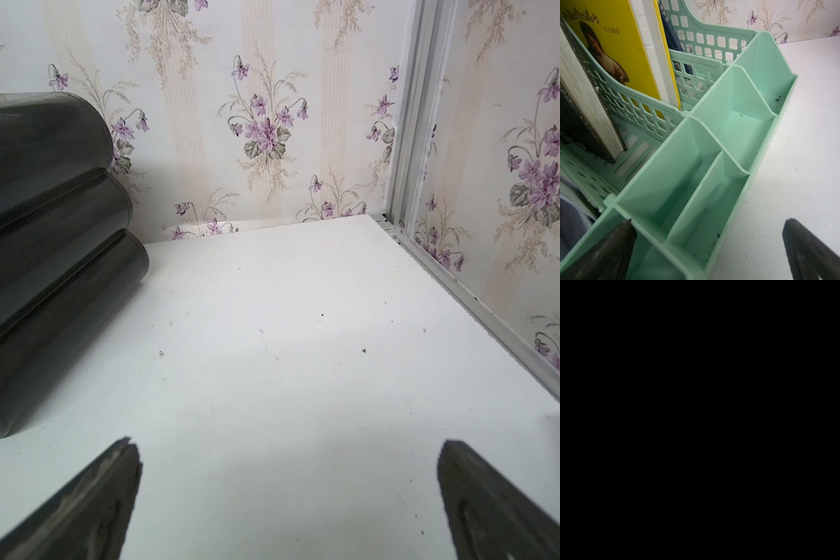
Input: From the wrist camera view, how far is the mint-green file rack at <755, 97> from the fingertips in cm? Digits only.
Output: 13.9
